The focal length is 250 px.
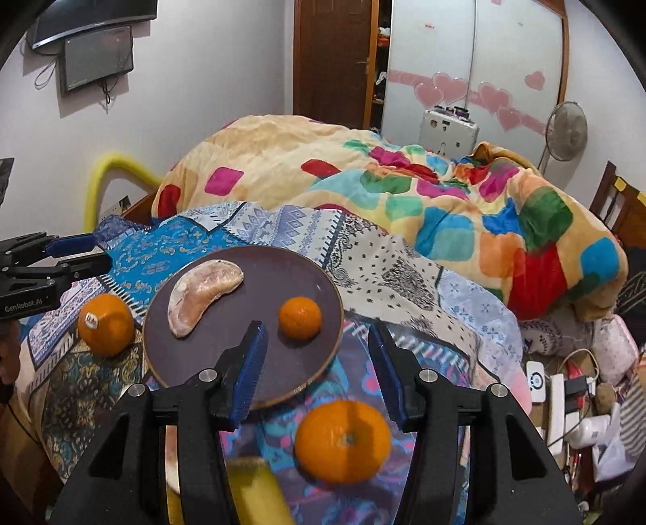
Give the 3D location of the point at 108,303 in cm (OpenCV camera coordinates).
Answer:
(-20.1, 3.5, 17.9)

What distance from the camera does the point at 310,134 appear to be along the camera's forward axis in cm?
75.3

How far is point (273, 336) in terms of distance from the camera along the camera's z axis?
0.215 m

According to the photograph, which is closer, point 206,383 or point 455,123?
point 206,383

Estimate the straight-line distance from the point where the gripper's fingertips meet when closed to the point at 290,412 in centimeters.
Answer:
8.7

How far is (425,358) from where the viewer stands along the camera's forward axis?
20.1 cm

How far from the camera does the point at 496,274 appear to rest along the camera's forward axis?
0.360 meters

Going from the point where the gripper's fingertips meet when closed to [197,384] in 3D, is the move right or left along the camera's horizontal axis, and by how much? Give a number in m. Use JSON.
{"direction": "left", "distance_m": 0.039}

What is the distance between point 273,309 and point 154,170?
141.2cm

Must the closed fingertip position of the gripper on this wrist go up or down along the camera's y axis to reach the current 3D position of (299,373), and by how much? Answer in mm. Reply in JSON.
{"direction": "down", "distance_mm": 44}

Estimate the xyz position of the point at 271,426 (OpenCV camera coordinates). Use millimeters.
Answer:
(-33, 120, 159)

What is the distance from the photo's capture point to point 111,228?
491 mm

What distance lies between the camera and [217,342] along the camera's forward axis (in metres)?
0.207

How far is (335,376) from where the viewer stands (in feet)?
0.638

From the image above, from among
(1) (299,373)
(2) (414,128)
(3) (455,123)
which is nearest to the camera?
(1) (299,373)

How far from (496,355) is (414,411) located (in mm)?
395

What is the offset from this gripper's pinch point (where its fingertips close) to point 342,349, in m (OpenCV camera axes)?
(0.023, 0.036, 0.084)

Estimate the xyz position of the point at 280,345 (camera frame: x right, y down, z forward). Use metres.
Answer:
(-0.030, 0.067, 0.208)

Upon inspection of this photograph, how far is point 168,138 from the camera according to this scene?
1153mm

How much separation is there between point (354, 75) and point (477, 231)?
2268 mm

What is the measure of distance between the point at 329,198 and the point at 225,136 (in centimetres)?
45.0

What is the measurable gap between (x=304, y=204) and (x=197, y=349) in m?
0.302

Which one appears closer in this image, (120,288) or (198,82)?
(120,288)

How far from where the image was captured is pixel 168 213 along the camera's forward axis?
0.608 metres

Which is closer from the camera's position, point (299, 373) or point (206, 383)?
point (206, 383)

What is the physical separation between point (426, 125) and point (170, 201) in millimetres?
1440

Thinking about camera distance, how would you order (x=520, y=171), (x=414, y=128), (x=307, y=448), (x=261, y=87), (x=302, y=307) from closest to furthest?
1. (x=307, y=448)
2. (x=302, y=307)
3. (x=520, y=171)
4. (x=414, y=128)
5. (x=261, y=87)
